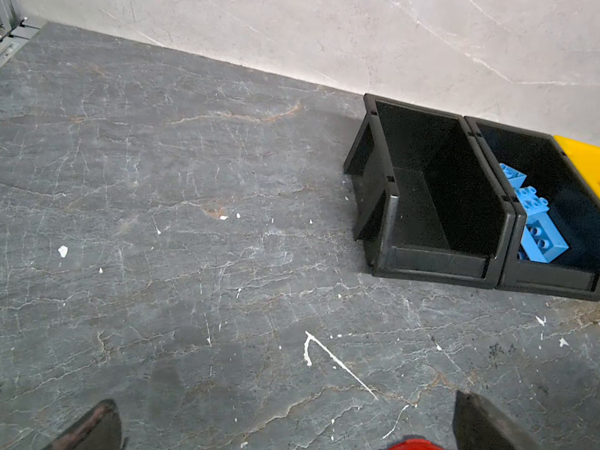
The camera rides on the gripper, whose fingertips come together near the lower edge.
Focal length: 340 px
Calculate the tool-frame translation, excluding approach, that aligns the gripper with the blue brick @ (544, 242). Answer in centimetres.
The alignment correction needed for the blue brick @ (544, 242) in gripper coordinates is 27.2 cm right and 9.0 cm down.
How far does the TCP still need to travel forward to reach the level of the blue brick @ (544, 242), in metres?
Around 0.257 m to go.
